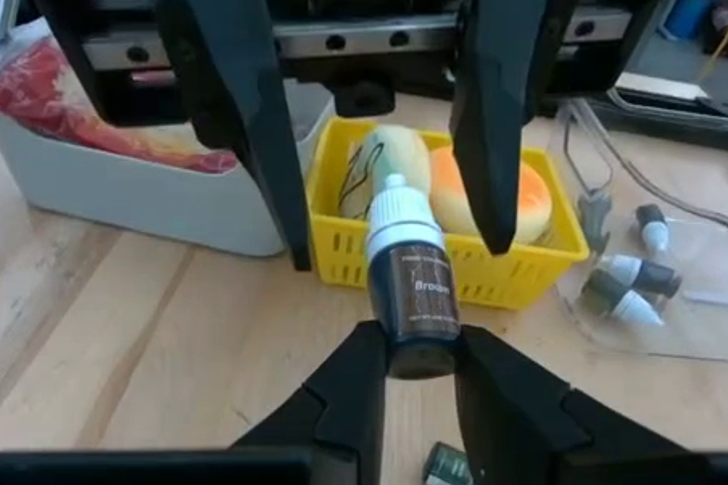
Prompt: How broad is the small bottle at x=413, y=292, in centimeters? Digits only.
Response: 1.7

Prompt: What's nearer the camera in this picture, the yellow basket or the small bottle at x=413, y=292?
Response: small bottle

